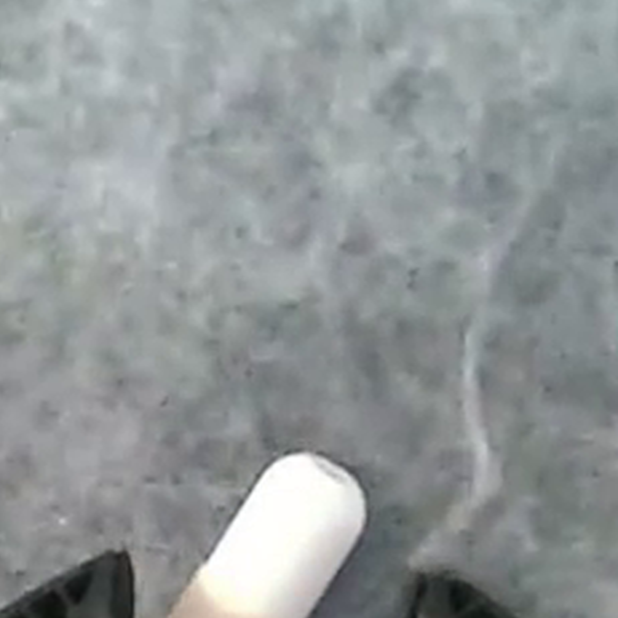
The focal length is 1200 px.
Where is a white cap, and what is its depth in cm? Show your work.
Position in the image: (295, 531)
Opposite edges: (241, 613), (335, 466)
Size in the image = sqrt((335 - 241)**2 + (613 - 466)**2) = 174 px
Physical size ~ 1.9 cm
Depth = focal length * physical size / size in the image = 1200 * 1.9 / 174 = 13.1 cm
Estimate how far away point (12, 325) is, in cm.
14.3
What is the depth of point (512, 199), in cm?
12.8
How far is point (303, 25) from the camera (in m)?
0.13
